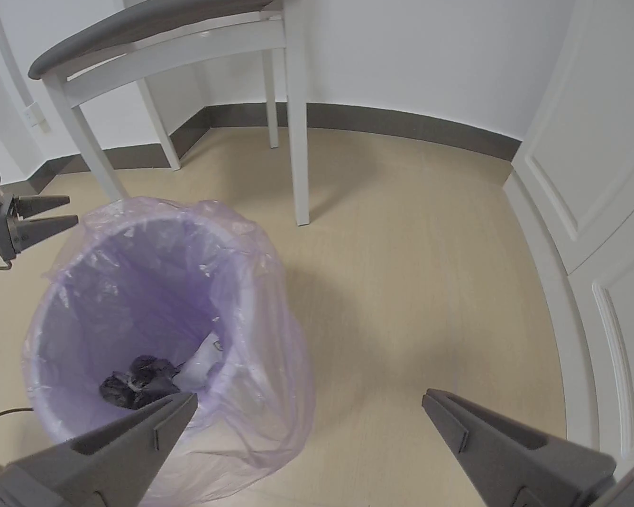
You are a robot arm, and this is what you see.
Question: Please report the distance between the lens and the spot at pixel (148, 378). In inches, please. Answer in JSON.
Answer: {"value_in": 8.5}

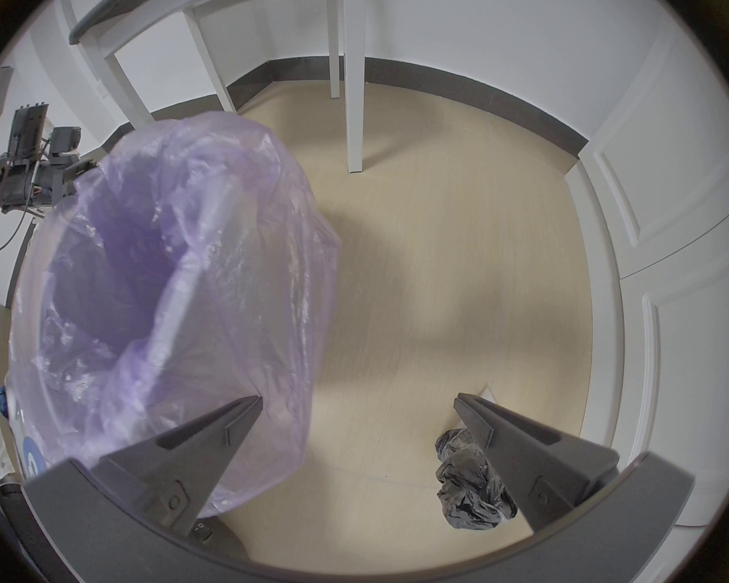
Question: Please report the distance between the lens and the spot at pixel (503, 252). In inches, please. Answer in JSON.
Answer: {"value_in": 13.6}

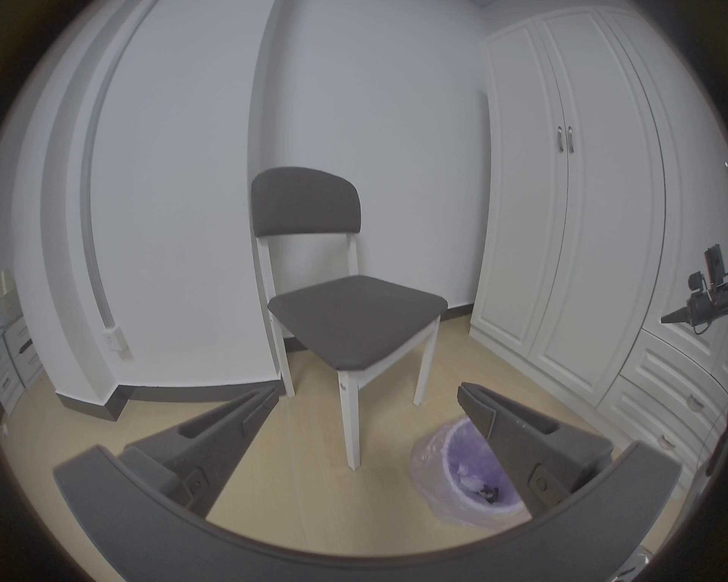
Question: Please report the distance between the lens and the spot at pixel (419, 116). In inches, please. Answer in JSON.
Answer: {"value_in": 30.1}

